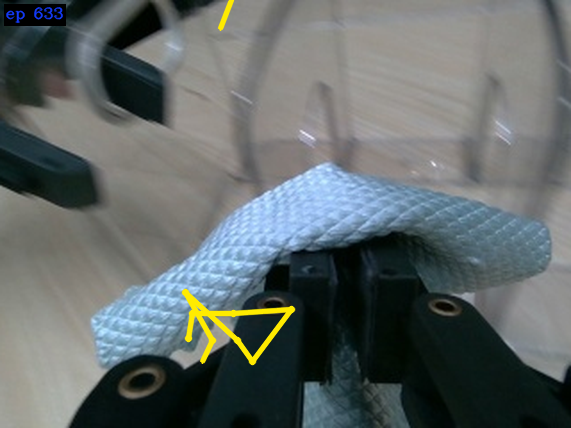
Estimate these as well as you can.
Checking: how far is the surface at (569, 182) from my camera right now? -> about 8.5 in
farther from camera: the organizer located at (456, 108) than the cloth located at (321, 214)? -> yes
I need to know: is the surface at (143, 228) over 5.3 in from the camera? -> yes
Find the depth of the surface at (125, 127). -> about 14.3 in
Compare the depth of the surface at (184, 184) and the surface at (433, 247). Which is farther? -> the surface at (184, 184)
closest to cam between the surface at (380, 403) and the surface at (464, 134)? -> the surface at (380, 403)
